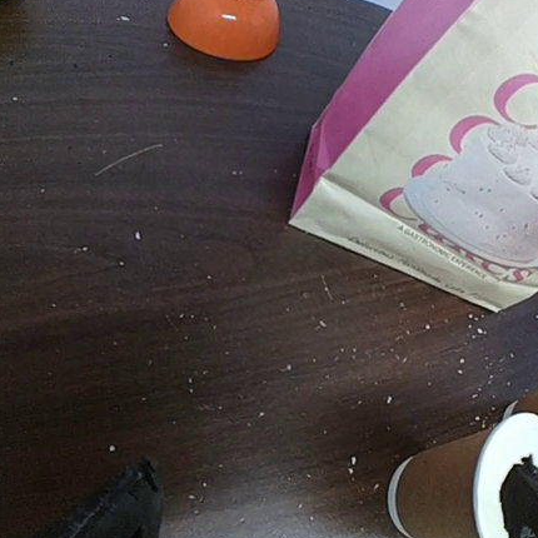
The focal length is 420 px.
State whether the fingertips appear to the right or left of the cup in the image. Left
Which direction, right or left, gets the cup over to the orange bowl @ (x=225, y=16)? Left
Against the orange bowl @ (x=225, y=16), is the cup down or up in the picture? Down
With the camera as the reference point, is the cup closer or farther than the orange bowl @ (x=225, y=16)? Closer
